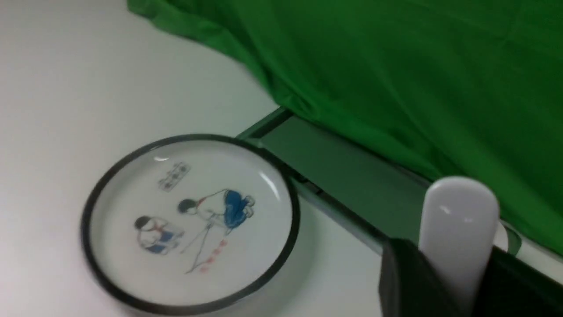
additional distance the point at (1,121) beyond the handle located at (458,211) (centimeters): 33.2
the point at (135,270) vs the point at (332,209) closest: point at (135,270)
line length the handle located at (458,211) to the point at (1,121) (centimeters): 48.7
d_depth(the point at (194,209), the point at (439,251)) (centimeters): 27.4
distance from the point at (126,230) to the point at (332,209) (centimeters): 19.1
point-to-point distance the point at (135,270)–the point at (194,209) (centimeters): 7.4
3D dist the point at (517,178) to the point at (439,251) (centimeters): 32.5
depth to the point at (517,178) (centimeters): 37.4
